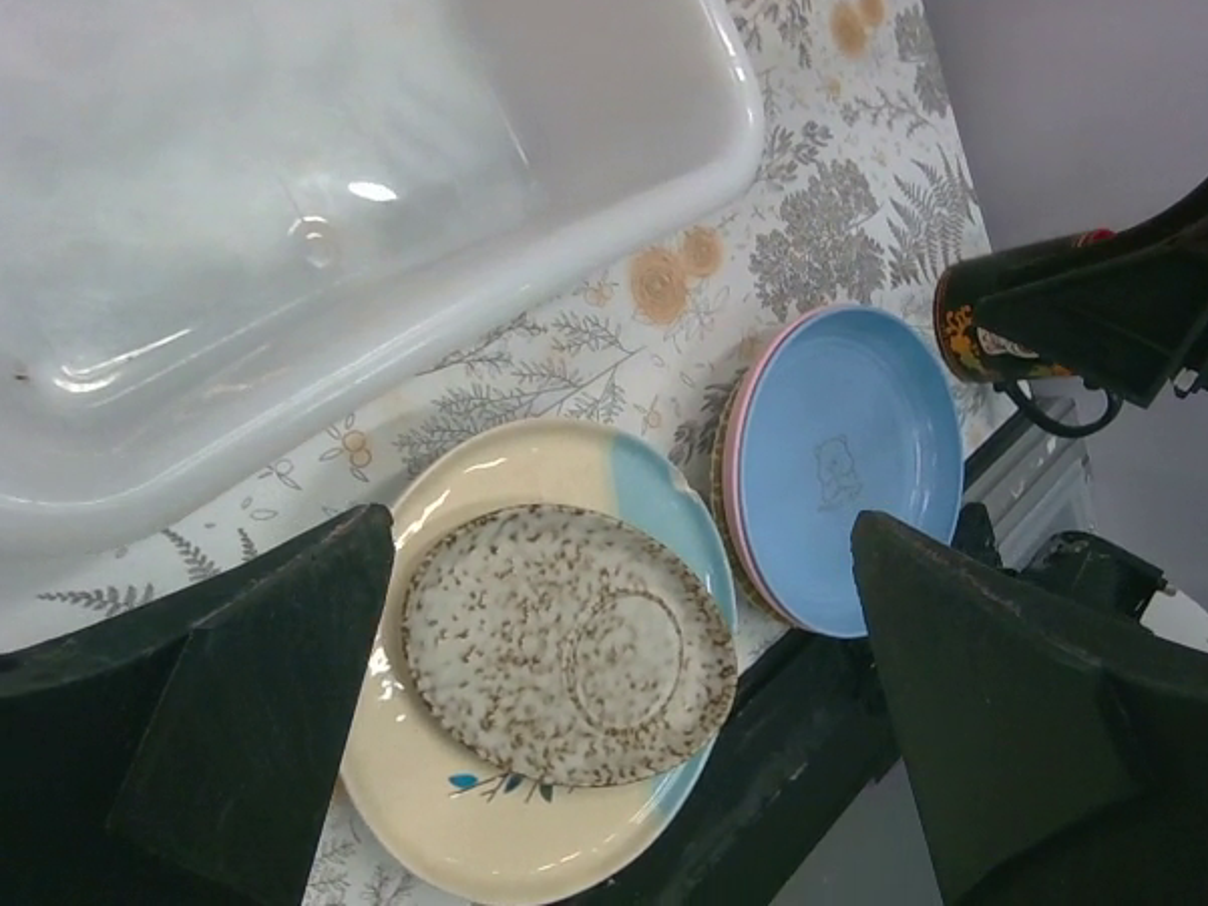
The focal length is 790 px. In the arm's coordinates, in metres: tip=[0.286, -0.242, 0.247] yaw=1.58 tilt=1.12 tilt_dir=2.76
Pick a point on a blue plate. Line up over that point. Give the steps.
Blue plate: at (851, 424)
Going straight down, the gripper lands at: (286, 519)
Offset right in the picture ≈ 0.327 m
Offset up in the picture ≈ 0.062 m
Picture right, in the arm's axes = (cos(yaw), sin(yaw)) = (cos(1.58), sin(1.58)) = (-0.009, 1.000)
Picture up, in the arm's axes = (-sin(yaw), cos(yaw)) = (-1.000, -0.009)
Move = offset right × picture right + offset up × picture up = 0.327 × (-0.009, 1.000) + 0.062 × (-1.000, -0.009) = (-0.065, 0.326) m
Target = tip + move = (0.286, -0.242) + (-0.065, 0.326) = (0.221, 0.084) m
Length of the move = √((-0.065)² + 0.326²) = 0.332 m
Lined up to begin with (within 0.02 m)? 0.332 ≥ 0.02, so no
